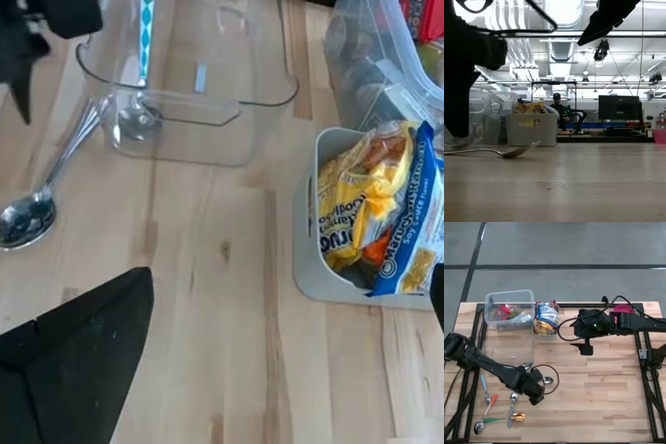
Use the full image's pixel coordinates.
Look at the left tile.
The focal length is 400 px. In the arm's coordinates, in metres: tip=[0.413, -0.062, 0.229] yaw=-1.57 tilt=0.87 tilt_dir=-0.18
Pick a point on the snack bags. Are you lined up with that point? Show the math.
Snack bags: pixel (428, 216)
Where the gripper would land if lowered vertically: (214, 382)
Offset right in the picture: about 0.138 m
Offset up in the picture: about 0.104 m
Picture right, in the arm's axes = (cos(yaw), sin(yaw)) = (cos(-1.57), sin(-1.57)) = (0.001, -1.000)
Picture up, in the arm's axes = (-sin(yaw), cos(yaw)) = (1.000, 0.001)
Move = offset right * picture right + offset up * picture up = 0.138 * (0.001, -1.000) + 0.104 * (1.000, 0.001) = (0.104, -0.138) m
Goal = tip + move = (0.413, -0.062) + (0.104, -0.138) = (0.517, -0.200) m
Distance to move = sqrt(0.104^2 + (-0.138)^2) = 0.173 m
Lined up (within 0.02 m)? 0.173 >= 0.02, so no
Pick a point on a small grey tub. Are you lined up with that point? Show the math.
Small grey tub: pixel (330, 274)
Where the gripper would land if lowered vertically: (214, 382)
Offset right in the picture: about 0.077 m
Offset up in the picture: about 0.070 m
Picture right, in the arm's axes = (cos(yaw), sin(yaw)) = (cos(-1.57), sin(-1.57)) = (0.001, -1.000)
Picture up, in the arm's axes = (-sin(yaw), cos(yaw)) = (1.000, 0.001)
Move = offset right * picture right + offset up * picture up = 0.077 * (0.001, -1.000) + 0.070 * (1.000, 0.001) = (0.070, -0.077) m
Goal = tip + move = (0.413, -0.062) + (0.070, -0.077) = (0.483, -0.139) m
Distance to move = sqrt(0.070^2 + (-0.077)^2) = 0.104 m
Lined up (within 0.02 m)? 0.104 >= 0.02, so no
